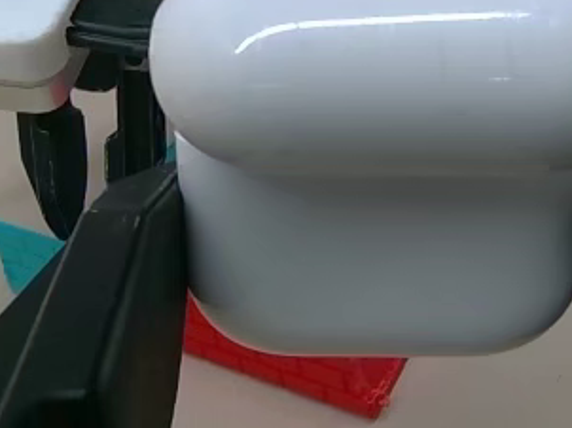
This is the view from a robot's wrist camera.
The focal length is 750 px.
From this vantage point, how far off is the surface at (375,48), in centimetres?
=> 6.9 centimetres
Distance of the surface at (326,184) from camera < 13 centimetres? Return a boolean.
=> True
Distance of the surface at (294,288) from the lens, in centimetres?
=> 8.9 centimetres
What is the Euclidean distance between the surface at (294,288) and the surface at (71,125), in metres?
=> 0.161 metres
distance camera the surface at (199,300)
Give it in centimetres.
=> 9.4 centimetres
